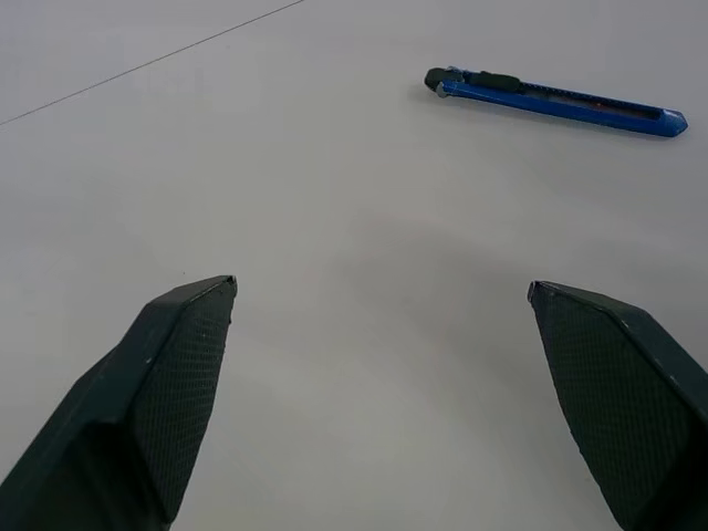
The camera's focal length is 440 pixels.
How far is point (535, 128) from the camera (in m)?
0.217
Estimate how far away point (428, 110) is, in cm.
23.7
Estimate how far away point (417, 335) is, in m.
0.148
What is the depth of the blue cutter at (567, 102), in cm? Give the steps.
Real size ≈ 12.4 cm
Opposite edges: (426, 77), (687, 124)
Size in pixels = √((687 - 426)² + (124 - 77)²) = 265 px
Distance from the camera = focal length × real size / size in pixels = 440 × 12.4 / 265 = 20.6 cm
